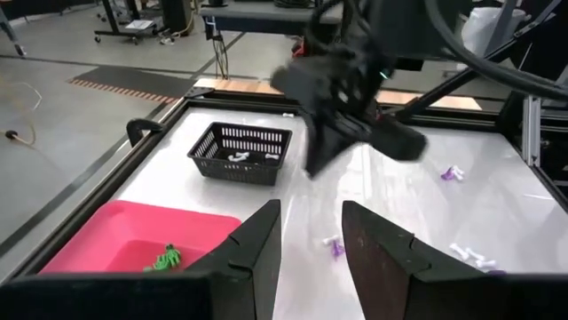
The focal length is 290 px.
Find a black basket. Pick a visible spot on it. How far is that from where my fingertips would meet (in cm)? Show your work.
Where the fingertips would meet: at (313, 213), depth ~ 11.0 cm
Black basket: at (227, 139), depth ~ 55.1 cm
Forward = object depth - fingertip depth = 55.1 - 11.0 = 44.1 cm
Right of the fingertips ~ -12.3 cm
Down from the fingertips ~ -6.4 cm
Distance = sqrt(forward**2 + right**2 + down**2) = sqrt(44.1**2 + (-12.3)**2 + (-6.4)**2) = 46.2 cm
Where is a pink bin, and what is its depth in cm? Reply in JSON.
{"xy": [117, 244], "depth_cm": 37.7}
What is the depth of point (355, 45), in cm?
26.8
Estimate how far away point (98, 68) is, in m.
3.051
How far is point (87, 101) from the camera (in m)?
2.487
